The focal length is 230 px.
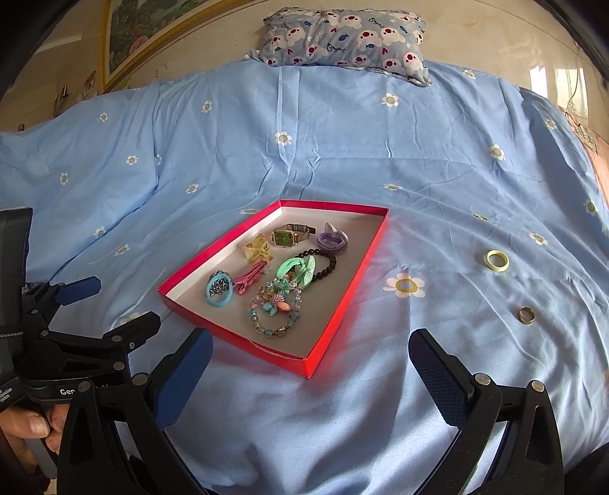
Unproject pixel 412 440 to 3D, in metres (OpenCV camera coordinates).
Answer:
(0.065, 0.113, 0.105)

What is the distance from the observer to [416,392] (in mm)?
133

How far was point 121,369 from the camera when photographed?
83 mm

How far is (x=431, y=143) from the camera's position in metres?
0.489

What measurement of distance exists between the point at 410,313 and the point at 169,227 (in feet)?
1.629

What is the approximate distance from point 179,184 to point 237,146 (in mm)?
257

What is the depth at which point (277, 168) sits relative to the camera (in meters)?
0.598

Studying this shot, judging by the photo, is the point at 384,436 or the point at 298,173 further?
the point at 298,173

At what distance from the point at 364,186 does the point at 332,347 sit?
400 mm

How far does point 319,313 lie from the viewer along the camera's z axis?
0.222 metres

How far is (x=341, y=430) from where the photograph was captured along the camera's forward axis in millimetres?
123

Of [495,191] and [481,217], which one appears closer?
[481,217]

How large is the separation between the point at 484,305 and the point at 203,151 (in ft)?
2.674

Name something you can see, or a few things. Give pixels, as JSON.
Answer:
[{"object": "metal ring", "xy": [526, 315]}, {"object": "pale ring", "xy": [497, 261]}]

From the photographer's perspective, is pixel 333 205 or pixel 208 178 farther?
pixel 208 178

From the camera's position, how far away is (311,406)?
0.141 meters

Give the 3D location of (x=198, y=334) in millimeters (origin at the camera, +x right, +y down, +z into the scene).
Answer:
(-50, 33, 93)

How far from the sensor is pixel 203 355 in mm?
92
